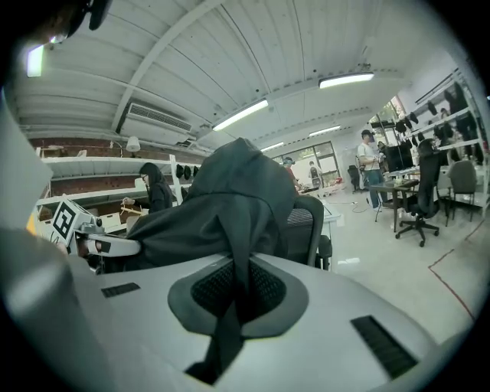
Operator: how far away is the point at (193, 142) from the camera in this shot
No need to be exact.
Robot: 2.7 m
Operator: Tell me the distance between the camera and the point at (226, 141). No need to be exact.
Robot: 3.9 m
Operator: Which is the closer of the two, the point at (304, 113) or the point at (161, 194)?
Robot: The point at (161, 194)
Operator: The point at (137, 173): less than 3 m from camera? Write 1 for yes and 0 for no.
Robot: 1
